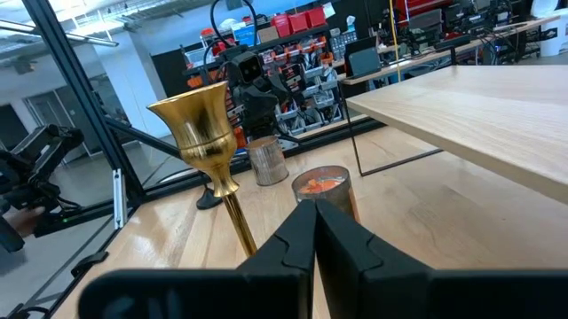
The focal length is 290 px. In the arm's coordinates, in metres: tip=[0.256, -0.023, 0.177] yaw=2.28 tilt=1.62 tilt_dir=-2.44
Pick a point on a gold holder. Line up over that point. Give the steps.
Gold holder: pixel (192, 112)
Where the gripper would land: below the picture
Error right in the picture ≈ -0.033 m
Error up in the picture ≈ 0.008 m
Picture right, in the arm's axes = (cos(yaw), sin(yaw)) = (cos(2.28), sin(2.28)) = (-0.651, 0.759)
Picture up, in the arm's axes = (-sin(yaw), cos(yaw)) = (-0.759, -0.651)
Move = error right × picture right + error up × picture up = -0.033 × (-0.651, 0.759) + 0.008 × (-0.759, -0.651) = (0.015, -0.030) m
Goal = tip + move = (0.256, -0.023) + (0.015, -0.030) = (0.271, -0.053) m
Length of the move = √(0.015² + (-0.030)²) = 0.034 m
Lined up before the move (within 0.02 m)? 0.034 ≥ 0.02, so no
